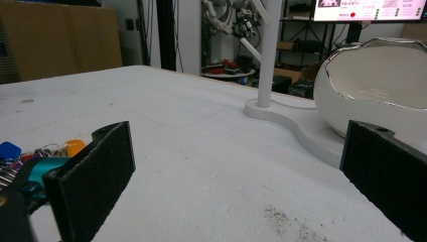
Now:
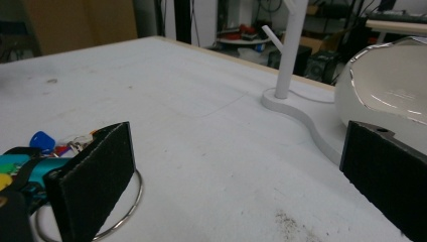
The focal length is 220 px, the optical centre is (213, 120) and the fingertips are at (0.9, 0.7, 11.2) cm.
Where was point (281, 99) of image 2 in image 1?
[264, 107]
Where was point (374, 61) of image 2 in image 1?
[347, 62]
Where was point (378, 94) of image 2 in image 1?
[354, 93]
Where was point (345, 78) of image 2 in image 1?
[321, 80]
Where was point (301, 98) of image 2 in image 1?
[284, 106]
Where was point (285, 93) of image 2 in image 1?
[267, 102]
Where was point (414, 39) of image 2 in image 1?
[379, 39]
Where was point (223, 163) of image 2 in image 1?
[206, 165]
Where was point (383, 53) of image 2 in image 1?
[353, 55]
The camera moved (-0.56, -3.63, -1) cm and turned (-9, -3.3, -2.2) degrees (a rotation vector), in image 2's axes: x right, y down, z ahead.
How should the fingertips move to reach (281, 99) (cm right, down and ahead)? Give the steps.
Match in image 1: (264, 107)
Lens distortion: small
Without the rotation = (264, 107) rotated by (9, 3.3, 2.2) degrees = (280, 74)
Disparity in y = 74 - 99 = -25 px
Pixels from centre = 74 - 120 = -46 px
Depth = (focal length * move down - pixels from centre * move ahead) / disparity = (220 * (-3.63) - (-46) * (-1)) / (-25) = (-798.6 - 46) / (-25) = -844.6 / (-25) = 33.8 cm
Right of the camera = (x - centre x) * depth / focal length = (281 - 213) * 33.8 / 220 = 10.4 cm
Down from the camera = (y - centre y) * depth / focal length = (99 - 120) * 33.8 / 220 = -3.2 cm
Offset = (right, down, depth) - fingertips = (10.4, -3.2, 33.8) - (0.9, 0.7, 11.2) = (9.5, -3.9, 22.6) cm
Would the fingertips close on that exact spot? no
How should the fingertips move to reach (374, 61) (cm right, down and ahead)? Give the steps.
Match in image 1: (347, 62)
Lens distortion: small
Without the rotation = (347, 62) rotated by (9, 3.3, 2.2) degrees = (376, 26)
Disparity in y = 26 - 61 = -35 px
Pixels from centre = 26 - 120 = -94 px
Depth = (focal length * move down - pixels from centre * move ahead) / disparity = (220 * (-3.63) - (-94) * (-1)) / (-35) = (-798.6 - 94) / (-35) = -892.6 / (-35) = 25.5 cm
Right of the camera ~ 18.9 cm
Down from the camera ~ -7.0 cm
Offset = (right, down, depth) - fingertips = (18.9, -7.0, 25.5) - (0.9, 0.7, 11.2) = (18.0, -7.7, 14.3) cm
Would the fingertips close on that exact spot? no
